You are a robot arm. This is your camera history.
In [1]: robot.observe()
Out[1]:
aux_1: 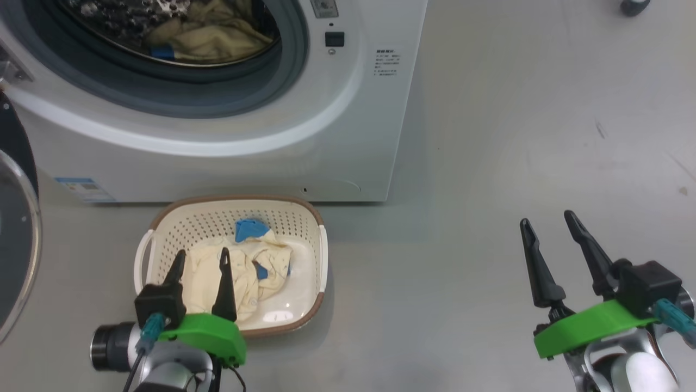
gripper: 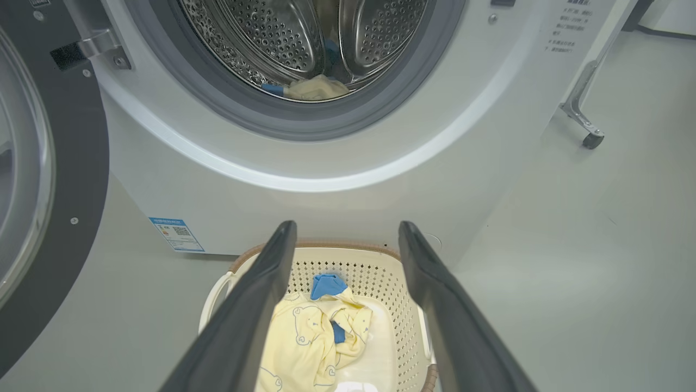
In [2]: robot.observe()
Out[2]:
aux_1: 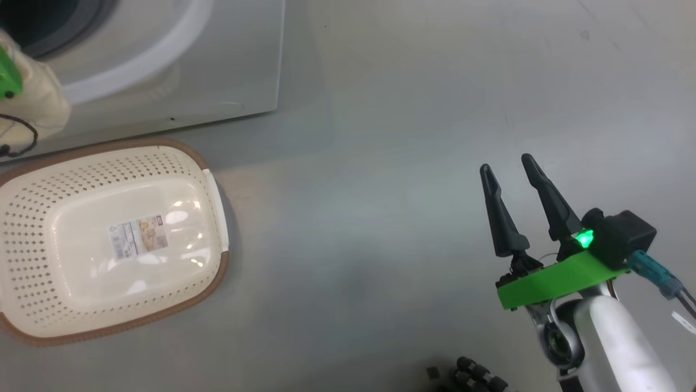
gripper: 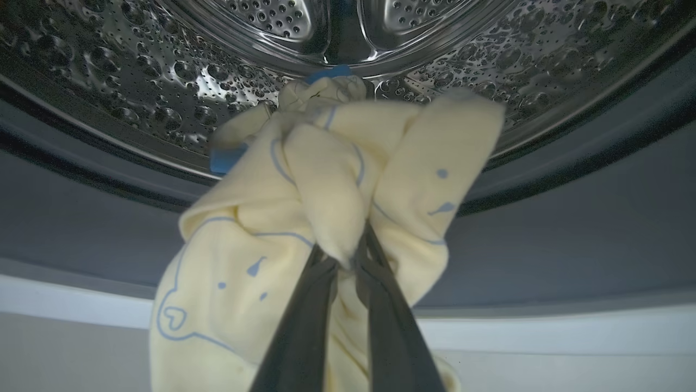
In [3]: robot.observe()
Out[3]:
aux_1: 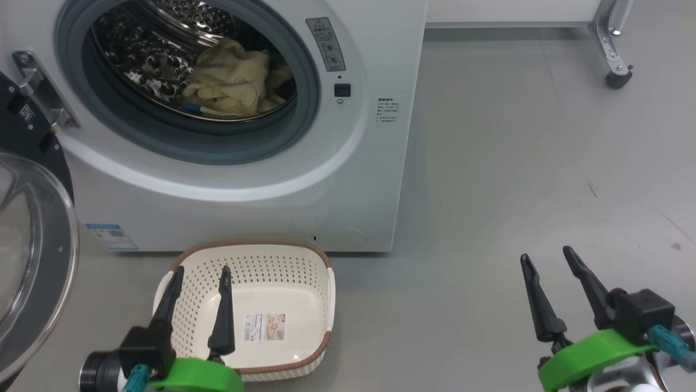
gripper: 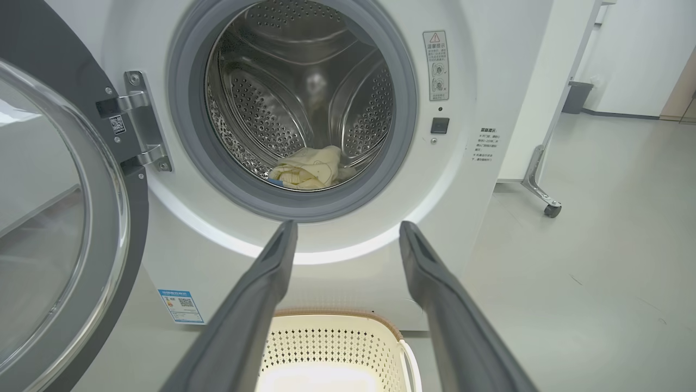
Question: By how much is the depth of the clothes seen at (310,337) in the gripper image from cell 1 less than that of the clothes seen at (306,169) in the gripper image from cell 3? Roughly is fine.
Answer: 84 millimeters

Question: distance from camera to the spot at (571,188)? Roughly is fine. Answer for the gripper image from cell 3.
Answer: 1254 millimeters

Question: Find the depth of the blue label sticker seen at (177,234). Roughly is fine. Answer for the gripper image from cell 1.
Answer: 512 millimeters

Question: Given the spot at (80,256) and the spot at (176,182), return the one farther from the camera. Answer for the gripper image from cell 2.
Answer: the spot at (176,182)

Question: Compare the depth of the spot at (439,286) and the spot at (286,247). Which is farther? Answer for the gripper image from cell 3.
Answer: the spot at (286,247)

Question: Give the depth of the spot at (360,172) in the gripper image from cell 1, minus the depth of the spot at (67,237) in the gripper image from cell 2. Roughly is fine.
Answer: 266 millimeters

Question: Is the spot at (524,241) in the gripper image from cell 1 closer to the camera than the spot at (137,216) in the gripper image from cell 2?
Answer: no

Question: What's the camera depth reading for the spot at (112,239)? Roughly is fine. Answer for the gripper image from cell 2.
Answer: 141 millimeters

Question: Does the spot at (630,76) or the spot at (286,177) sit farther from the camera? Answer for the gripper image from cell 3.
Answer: the spot at (630,76)

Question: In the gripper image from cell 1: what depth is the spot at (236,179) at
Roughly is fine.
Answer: 393 millimeters

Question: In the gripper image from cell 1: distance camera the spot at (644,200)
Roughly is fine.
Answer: 726 millimeters

